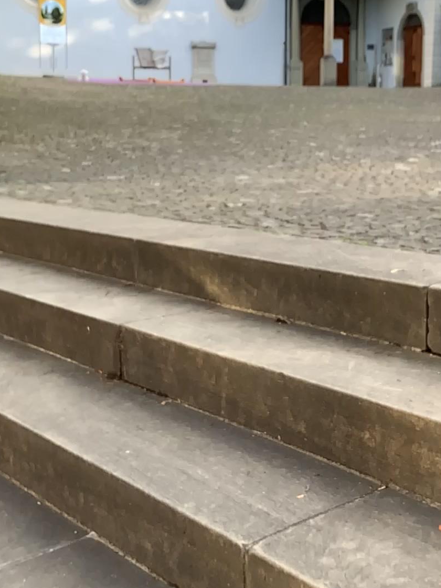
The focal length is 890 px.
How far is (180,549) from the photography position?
1.54 metres

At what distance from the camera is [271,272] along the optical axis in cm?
231

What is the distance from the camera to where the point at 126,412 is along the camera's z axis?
2.04 metres

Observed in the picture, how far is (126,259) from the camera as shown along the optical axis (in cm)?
289

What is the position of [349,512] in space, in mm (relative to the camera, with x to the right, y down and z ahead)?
(216, 363, 1492)

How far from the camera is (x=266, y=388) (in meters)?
1.84

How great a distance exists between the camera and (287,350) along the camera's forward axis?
6.36 ft

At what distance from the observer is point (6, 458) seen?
2075 mm

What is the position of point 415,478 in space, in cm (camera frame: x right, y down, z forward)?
(34, 32, 154)

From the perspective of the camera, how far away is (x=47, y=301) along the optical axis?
2588mm

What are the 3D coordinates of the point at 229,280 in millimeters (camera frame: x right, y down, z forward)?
(26, -37, 2435)

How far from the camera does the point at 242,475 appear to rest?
5.48 ft
